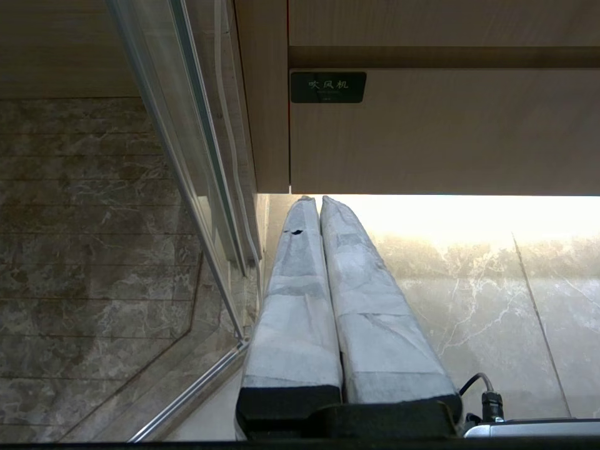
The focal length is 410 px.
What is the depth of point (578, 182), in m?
0.664
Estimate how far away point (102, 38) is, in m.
0.949
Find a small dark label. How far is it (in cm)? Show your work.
Location: (316, 86)
Endpoints: (290, 87), (364, 87)
Apparent size = 364 − 290 = 74 px
Physical size ≈ 9.3 cm
Depth = focal length × physical size / apparent size = 410 × 9.3 / 74 = 51.5 cm
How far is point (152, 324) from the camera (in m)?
0.752
